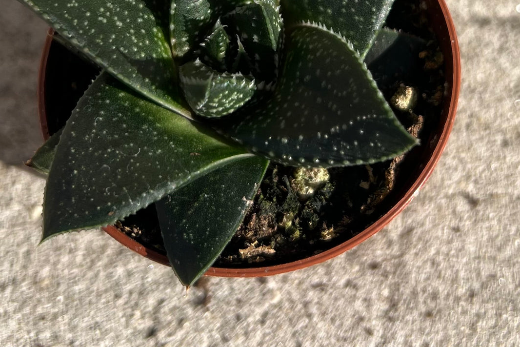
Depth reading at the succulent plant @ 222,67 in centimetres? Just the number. 17.9
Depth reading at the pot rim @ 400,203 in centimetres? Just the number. 19.6
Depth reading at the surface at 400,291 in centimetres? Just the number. 23.0
